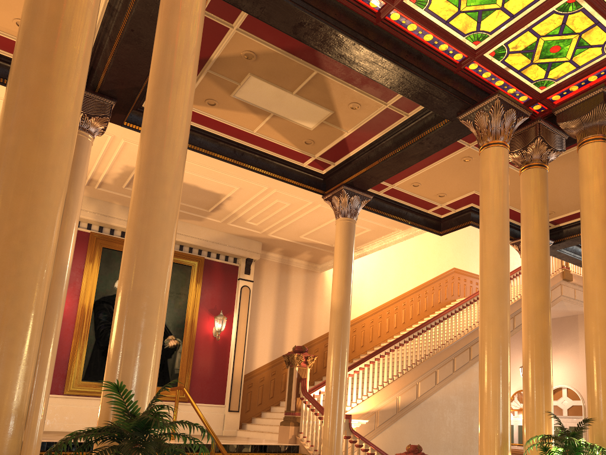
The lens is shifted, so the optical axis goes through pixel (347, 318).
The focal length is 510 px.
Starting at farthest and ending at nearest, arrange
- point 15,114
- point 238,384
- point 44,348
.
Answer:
point 238,384
point 44,348
point 15,114

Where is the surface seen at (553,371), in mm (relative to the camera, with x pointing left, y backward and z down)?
(-6979, -17030, 1716)

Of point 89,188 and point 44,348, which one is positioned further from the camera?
point 89,188

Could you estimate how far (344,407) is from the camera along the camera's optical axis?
27.3ft

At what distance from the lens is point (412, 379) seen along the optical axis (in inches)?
434

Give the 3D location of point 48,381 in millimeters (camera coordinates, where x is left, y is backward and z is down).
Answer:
(3422, -5991, 728)

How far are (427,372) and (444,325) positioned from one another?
3.99 ft

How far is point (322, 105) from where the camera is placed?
711 centimetres

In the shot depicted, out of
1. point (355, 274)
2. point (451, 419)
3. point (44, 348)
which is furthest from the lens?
point (355, 274)

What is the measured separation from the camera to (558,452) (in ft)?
17.7

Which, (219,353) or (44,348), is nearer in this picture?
(44,348)

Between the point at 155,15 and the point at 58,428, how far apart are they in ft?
26.5

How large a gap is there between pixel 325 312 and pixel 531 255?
8586 mm

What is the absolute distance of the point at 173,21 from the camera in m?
3.99

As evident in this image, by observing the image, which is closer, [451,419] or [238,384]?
[451,419]

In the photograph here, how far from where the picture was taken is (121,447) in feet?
8.61

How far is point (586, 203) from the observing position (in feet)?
19.8

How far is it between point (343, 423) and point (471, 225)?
4.79 meters

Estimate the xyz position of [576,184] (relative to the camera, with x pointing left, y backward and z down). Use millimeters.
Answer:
(-4045, -9021, -2360)

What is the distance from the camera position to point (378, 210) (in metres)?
9.89

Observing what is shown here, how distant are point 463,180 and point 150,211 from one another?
21.7 ft

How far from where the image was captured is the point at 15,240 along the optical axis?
2445 mm

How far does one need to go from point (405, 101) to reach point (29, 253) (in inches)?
223
